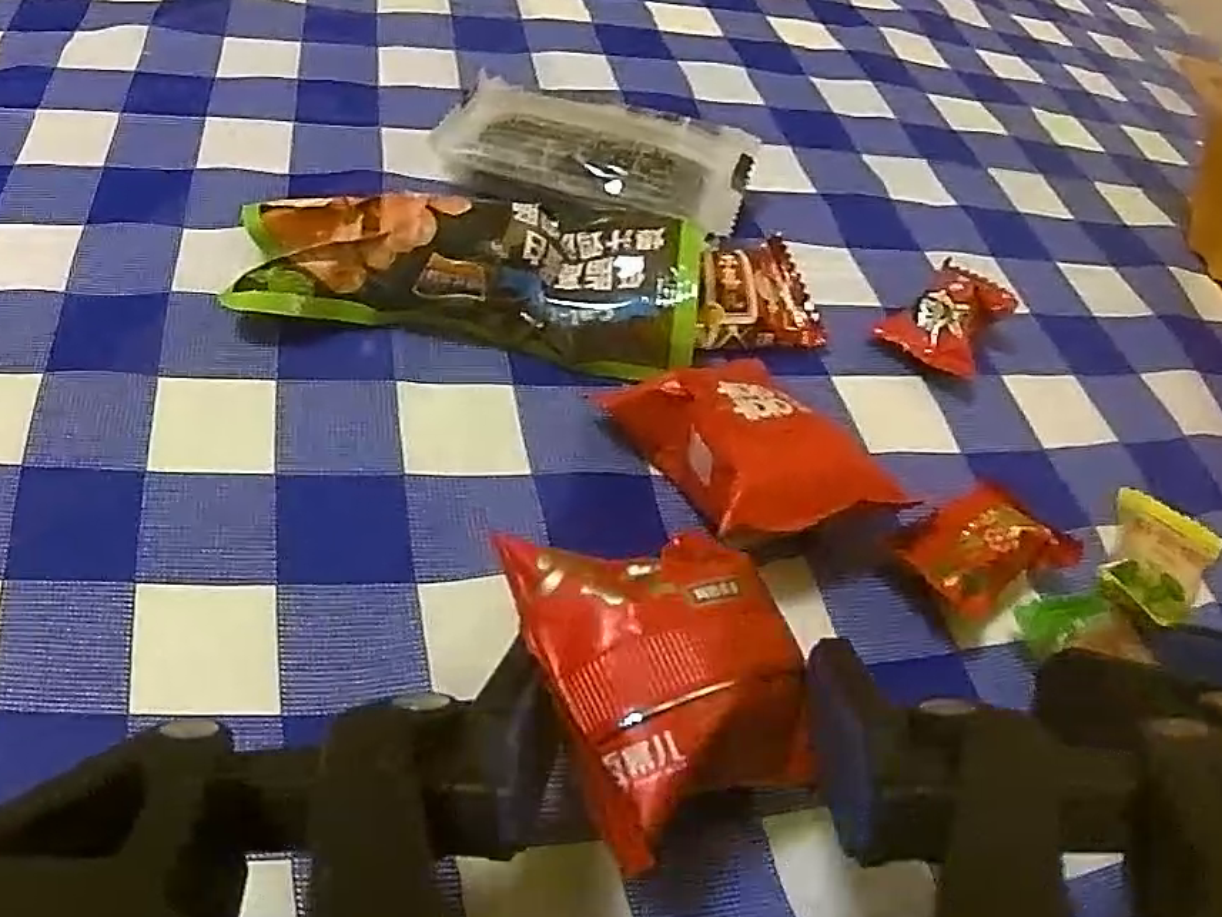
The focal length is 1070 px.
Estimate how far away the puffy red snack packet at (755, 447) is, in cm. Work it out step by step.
Physical size ≈ 3.1 cm
Opposite edges: (696, 506), (801, 403)
Size in the image = √((801 - 696)² + (506 - 403)²) = 147 px
Depth = focal length · physical size / size in the image = 1070 · 3.1 / 147 = 22.6 cm
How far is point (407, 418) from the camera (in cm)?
22.9
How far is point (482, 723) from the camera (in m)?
0.11
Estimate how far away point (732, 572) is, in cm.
15.2
